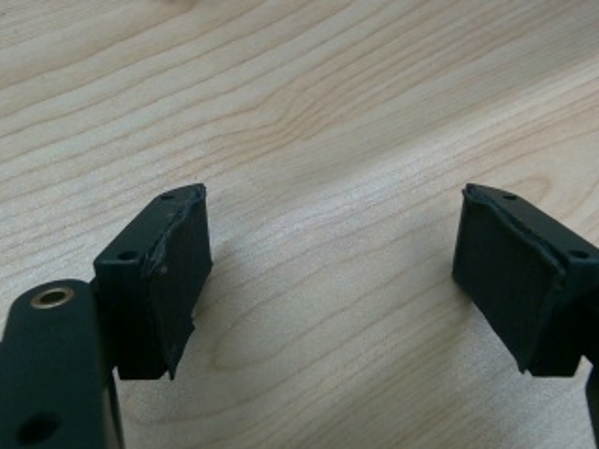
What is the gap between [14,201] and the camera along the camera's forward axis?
0.127 metres

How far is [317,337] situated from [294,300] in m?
0.012

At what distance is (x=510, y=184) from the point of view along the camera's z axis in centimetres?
12.5

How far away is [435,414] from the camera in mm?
102

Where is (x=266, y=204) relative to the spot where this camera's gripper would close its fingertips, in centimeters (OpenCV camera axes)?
(-1.7, -0.1, 1.7)

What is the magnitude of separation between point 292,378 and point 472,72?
120 millimetres

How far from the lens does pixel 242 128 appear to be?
0.136 meters

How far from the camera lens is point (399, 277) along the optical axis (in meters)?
0.115

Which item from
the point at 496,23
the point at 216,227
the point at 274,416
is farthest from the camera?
the point at 496,23

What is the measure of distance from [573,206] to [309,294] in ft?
0.279

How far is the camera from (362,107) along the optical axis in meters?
0.139

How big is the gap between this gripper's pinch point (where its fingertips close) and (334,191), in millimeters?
20

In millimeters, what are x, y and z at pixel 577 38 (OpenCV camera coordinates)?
(103, -69, 147)

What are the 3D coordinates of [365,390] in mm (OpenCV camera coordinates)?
(17, 43, 104)

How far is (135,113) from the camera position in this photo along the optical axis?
13.9 centimetres

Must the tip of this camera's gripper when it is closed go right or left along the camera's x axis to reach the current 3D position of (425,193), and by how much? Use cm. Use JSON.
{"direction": "right", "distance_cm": 3.2}

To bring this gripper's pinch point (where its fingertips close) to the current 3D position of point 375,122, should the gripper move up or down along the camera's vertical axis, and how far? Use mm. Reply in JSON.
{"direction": "up", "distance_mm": 30}

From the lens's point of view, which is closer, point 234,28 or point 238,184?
point 238,184

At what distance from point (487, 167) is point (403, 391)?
74 mm

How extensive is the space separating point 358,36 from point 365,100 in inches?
1.16

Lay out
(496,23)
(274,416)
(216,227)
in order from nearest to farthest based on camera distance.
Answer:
(274,416), (216,227), (496,23)

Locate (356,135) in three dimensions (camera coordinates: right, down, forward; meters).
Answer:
(0.019, -0.029, 0.135)

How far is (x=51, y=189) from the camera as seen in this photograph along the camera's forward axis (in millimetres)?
128

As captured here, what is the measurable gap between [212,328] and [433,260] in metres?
0.065

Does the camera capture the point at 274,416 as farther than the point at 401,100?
No

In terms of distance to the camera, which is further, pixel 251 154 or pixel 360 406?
pixel 251 154

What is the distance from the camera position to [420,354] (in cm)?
10.7
